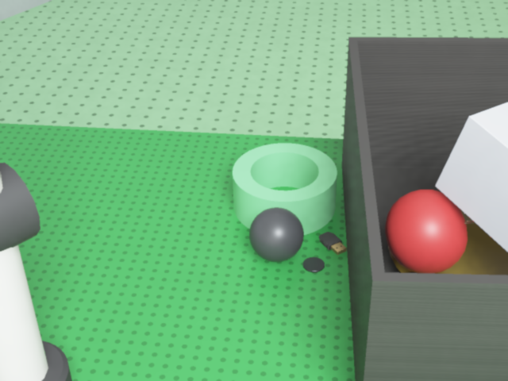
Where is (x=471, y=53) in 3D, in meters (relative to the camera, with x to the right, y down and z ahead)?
(0.238, -0.150, 0.870)

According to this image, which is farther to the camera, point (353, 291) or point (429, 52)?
point (429, 52)

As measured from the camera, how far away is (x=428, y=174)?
3.117 ft

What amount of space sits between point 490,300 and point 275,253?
28.3 centimetres

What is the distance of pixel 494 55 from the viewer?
869mm

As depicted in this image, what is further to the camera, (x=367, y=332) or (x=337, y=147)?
(x=337, y=147)

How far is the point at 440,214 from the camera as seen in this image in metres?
0.740

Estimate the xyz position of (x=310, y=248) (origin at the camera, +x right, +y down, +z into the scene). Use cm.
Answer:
(6.0, 6.1, 84.7)

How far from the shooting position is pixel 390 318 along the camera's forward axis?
571mm

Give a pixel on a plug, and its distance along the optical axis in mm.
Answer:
[332, 243], 841 mm

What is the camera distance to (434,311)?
1.852 ft

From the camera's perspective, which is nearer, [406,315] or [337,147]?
[406,315]

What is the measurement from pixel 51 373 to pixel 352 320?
0.276 meters

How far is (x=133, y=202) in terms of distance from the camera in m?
0.919

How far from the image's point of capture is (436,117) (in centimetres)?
91.8

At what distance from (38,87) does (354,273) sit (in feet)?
7.460

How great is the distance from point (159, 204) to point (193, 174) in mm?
70

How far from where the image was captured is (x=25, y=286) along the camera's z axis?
0.610 m
